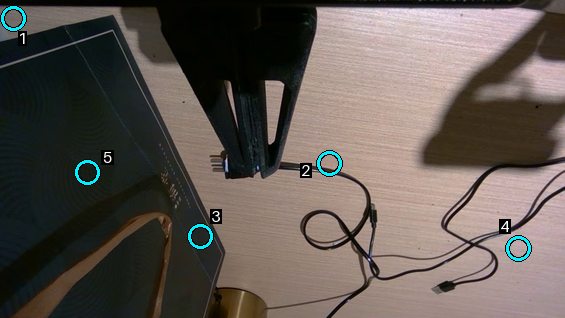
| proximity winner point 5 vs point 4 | point 5 |
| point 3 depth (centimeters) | 33.4 |
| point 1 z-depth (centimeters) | 24.9 |
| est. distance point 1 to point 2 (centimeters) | 32.3 |
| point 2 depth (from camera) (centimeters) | 31.8 |
